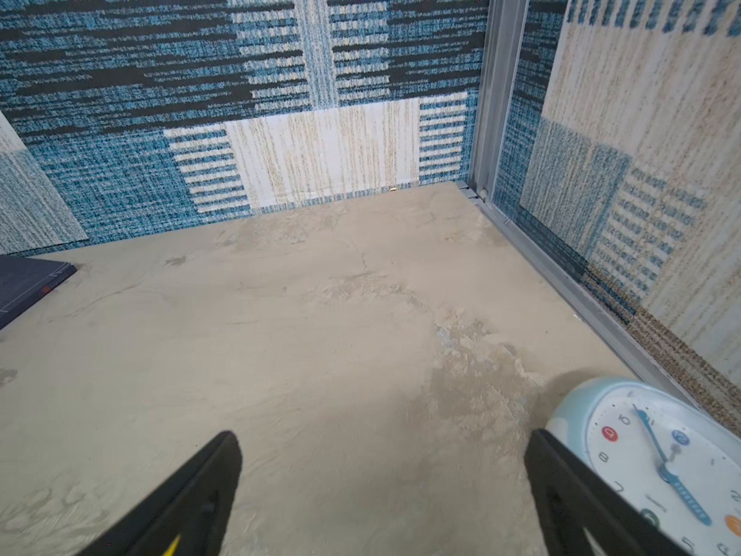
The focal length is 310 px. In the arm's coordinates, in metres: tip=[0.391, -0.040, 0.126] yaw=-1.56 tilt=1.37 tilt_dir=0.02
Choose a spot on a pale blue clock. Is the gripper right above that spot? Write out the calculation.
Pale blue clock: pixel (675, 471)
Spot straight below the gripper: below the picture
Error right in the picture ≈ 0.146 m
Error up in the picture ≈ 0.026 m
Picture right, in the arm's axes = (cos(yaw), sin(yaw)) = (cos(-1.56), sin(-1.56)) = (0.011, -1.000)
Picture up, in the arm's axes = (-sin(yaw), cos(yaw)) = (1.000, 0.011)
Move = error right · picture right + error up · picture up = 0.146 · (0.011, -1.000) + 0.026 · (1.000, 0.011) = (0.028, -0.146) m
Goal = tip + move = (0.391, -0.040) + (0.028, -0.146) = (0.419, -0.186) m
Length of the move = √(0.028² + (-0.146)²) = 0.149 m
Lined up (within 0.02 m)? 0.149 ≥ 0.02, so no
